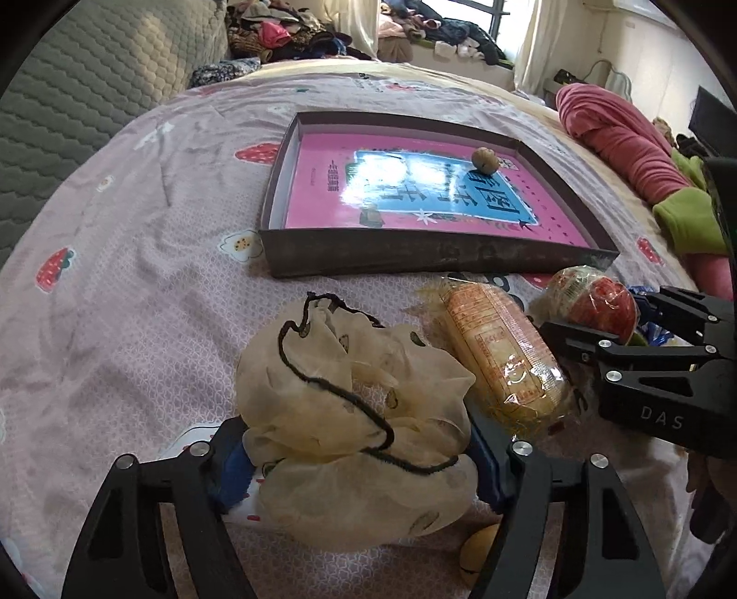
Do you have the cream gauzy scrunchie in sight? Return JSON.
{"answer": true}
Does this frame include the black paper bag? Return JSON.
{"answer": false}
